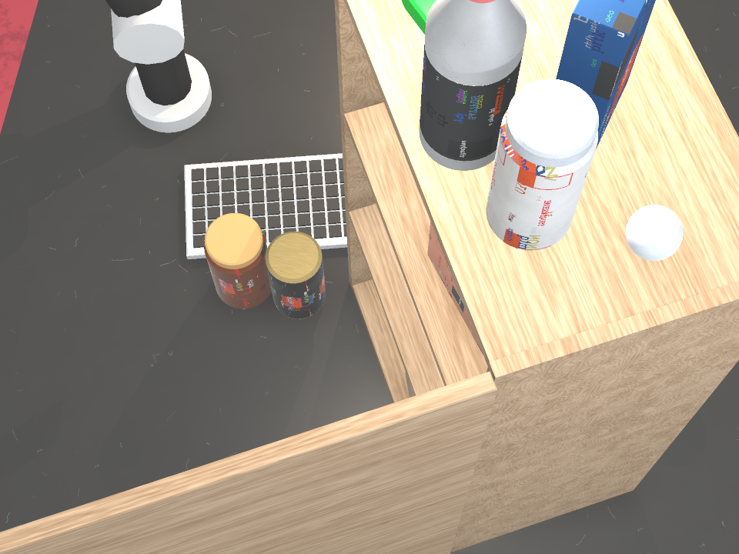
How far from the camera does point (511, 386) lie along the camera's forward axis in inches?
34.37

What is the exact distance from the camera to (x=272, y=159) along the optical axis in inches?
63.42

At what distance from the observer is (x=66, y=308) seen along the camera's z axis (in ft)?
5.071

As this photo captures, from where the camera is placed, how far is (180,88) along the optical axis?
159.9 centimetres

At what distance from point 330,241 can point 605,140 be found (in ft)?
2.270

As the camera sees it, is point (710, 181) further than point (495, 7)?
Yes

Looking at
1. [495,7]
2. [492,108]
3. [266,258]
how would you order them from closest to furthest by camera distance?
1. [495,7]
2. [492,108]
3. [266,258]

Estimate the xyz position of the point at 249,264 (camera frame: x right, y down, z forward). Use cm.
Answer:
(-13.9, -1.5, 143.2)

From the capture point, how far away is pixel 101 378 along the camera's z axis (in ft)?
4.953

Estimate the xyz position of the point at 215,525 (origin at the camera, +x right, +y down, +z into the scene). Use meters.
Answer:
(-0.114, 0.184, 0.916)

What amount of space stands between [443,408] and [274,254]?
63.7cm

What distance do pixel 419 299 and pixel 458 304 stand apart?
37 mm

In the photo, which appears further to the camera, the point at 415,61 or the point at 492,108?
the point at 415,61

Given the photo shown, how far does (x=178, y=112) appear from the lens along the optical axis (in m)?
1.615

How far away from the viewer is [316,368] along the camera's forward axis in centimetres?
151.3

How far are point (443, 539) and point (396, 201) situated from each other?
0.381 m

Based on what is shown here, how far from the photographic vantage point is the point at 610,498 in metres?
1.448
